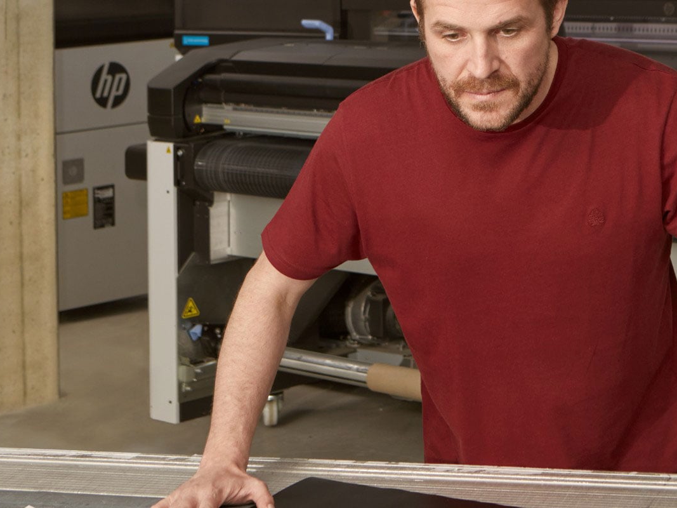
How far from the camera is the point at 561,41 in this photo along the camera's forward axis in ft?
5.54

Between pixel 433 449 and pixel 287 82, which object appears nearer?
pixel 433 449

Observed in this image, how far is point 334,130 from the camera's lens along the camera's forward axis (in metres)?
1.68

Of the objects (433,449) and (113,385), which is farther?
(113,385)

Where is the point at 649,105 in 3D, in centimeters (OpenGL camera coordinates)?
(31, 15, -159)

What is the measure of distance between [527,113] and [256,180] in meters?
2.23

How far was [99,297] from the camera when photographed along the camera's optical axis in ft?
18.5

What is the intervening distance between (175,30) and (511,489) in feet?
10.2

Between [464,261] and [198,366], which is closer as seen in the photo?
[464,261]

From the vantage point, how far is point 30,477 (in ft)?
5.45

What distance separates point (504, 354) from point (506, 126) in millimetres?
286

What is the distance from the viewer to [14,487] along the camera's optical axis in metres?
1.62

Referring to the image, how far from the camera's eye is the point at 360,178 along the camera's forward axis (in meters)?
1.66

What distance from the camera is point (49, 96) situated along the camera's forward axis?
4.47m

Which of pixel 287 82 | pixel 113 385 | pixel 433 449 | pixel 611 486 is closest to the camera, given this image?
pixel 611 486

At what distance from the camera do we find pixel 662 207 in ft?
5.27

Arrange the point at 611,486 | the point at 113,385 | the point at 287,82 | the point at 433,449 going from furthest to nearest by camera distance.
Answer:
the point at 113,385, the point at 287,82, the point at 433,449, the point at 611,486

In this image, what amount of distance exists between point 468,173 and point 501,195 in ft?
0.13

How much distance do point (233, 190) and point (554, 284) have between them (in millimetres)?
2277

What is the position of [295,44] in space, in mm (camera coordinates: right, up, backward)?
(-105, 517, -3961)

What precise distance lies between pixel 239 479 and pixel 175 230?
2531mm

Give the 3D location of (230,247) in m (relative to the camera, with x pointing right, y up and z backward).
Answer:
(-0.27, 0.02, -4.08)

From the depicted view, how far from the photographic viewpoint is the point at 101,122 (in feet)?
17.6
